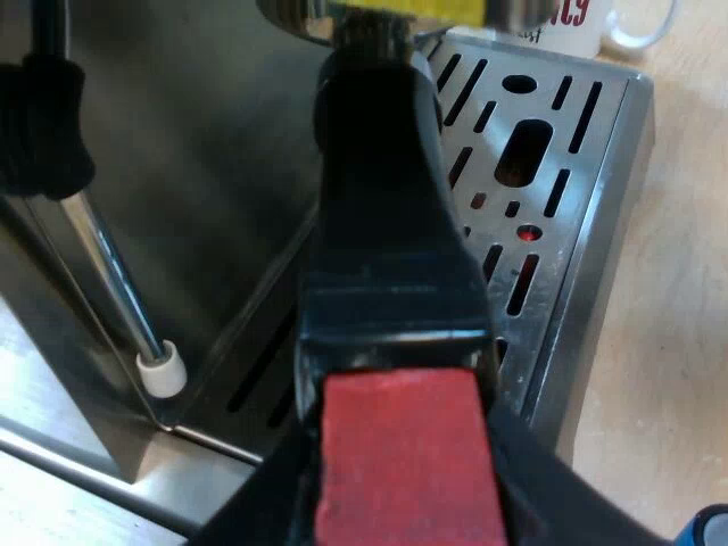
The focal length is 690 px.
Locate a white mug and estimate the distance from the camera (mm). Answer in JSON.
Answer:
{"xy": [592, 23], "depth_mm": 466}

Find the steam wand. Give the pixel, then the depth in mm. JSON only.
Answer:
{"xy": [114, 290], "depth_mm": 188}

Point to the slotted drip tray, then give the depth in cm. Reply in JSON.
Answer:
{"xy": [569, 171], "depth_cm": 32.9}

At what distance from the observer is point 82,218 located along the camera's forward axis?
16.7 cm

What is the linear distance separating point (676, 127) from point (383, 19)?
0.36 meters

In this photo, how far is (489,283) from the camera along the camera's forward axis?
0.28 m

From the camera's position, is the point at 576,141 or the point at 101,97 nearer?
the point at 101,97

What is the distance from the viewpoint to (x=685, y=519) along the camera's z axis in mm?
271

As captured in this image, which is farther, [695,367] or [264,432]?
[695,367]

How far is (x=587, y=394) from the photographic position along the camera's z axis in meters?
0.31

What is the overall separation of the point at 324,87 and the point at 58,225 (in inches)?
3.01

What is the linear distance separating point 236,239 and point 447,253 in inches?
6.62

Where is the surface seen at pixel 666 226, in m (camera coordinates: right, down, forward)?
(0.162, -0.035, 0.384)

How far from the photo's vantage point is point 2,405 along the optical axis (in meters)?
0.24

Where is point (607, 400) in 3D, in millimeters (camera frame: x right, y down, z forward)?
(104, 49, 308)

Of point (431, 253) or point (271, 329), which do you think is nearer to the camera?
point (431, 253)

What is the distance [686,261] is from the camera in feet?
1.20

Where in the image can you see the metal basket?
[307,14]

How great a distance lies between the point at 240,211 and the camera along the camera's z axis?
25.3cm

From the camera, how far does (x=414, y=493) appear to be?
0.250 feet

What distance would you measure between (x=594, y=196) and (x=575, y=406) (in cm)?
10.6
